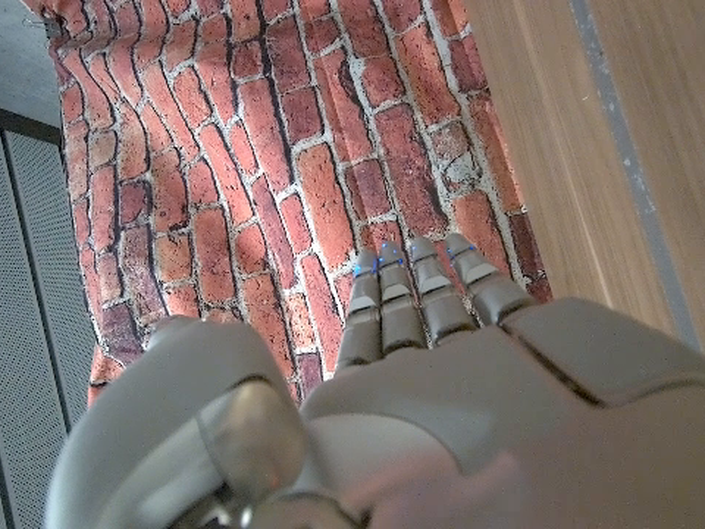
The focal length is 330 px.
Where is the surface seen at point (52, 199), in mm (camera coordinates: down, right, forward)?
(-242, -1218, 1313)

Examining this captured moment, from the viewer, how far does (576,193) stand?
0.320 m

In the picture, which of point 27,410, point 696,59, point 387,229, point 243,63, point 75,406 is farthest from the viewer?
point 75,406

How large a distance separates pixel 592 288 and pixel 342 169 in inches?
13.83

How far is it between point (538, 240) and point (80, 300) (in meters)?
1.614

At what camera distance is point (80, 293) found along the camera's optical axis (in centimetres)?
131.5

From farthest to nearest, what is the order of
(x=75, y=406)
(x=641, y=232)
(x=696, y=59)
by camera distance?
(x=75, y=406) > (x=641, y=232) > (x=696, y=59)

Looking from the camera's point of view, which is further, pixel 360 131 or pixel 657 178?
pixel 360 131

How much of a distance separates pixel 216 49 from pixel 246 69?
0.311 ft

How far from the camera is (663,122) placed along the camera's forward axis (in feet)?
0.636

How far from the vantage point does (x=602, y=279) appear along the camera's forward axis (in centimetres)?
31.7

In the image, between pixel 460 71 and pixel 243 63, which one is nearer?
pixel 460 71

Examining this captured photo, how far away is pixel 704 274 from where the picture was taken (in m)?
0.195

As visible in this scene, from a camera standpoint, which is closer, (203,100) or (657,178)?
(657,178)

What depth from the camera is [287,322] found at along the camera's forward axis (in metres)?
0.584

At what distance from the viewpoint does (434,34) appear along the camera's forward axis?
1.752 feet

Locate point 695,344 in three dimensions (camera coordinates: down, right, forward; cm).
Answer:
(4.9, 22.8, 22.0)

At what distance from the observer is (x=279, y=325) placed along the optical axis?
58.4cm

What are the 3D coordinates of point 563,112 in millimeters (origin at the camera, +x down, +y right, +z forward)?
(-126, 191, 303)

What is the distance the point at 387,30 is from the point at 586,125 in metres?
0.407

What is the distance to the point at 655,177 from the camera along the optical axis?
211mm

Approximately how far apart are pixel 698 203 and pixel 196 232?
654mm

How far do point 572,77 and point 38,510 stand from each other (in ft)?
5.400
